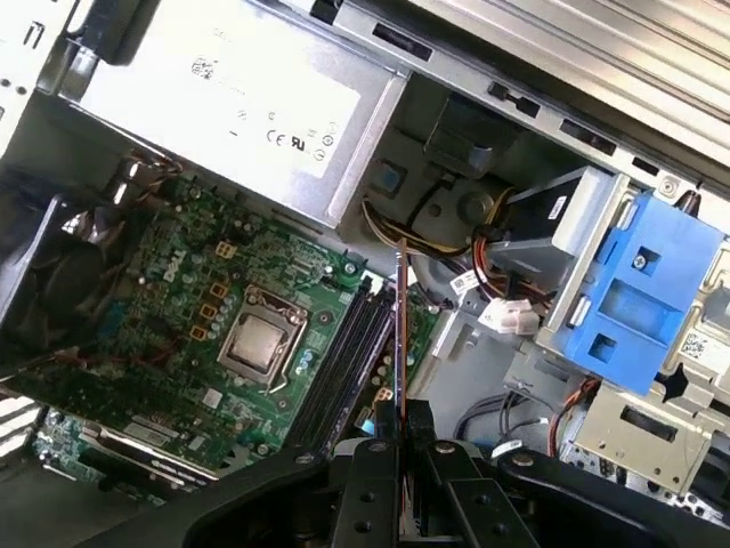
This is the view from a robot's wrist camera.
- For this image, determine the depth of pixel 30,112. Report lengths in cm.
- 18.9 cm.
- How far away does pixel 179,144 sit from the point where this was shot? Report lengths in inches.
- 8.0 in from the camera.
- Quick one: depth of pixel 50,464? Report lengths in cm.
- Somewhere near 34.7 cm.
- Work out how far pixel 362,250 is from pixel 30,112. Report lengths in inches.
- It's about 8.8 in.
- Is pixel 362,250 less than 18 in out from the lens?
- yep
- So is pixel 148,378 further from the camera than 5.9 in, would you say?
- yep
